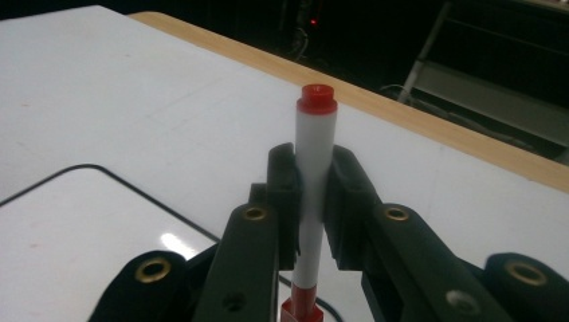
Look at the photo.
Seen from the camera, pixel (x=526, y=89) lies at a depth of 125.3 cm.
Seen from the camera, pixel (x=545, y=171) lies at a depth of 31.8 cm.
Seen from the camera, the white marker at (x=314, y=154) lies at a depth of 8.5 cm.
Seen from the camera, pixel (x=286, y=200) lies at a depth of 7.6 cm.
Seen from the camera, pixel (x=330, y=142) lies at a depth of 8.6 cm.
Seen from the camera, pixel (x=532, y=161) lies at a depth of 32.9 cm.
